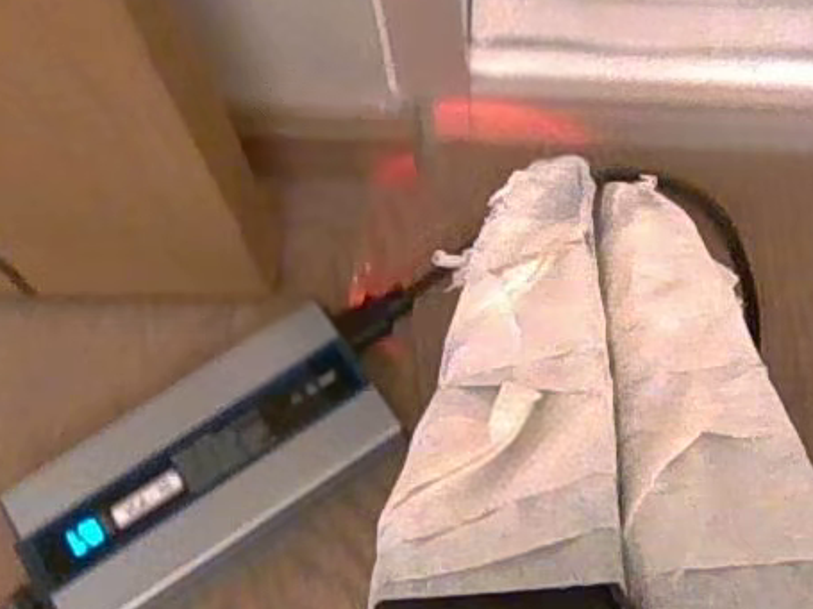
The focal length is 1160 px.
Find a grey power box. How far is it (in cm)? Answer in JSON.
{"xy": [188, 475], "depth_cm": 65.0}
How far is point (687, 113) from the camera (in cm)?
75.1
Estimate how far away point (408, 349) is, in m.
0.733
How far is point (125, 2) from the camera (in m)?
0.444
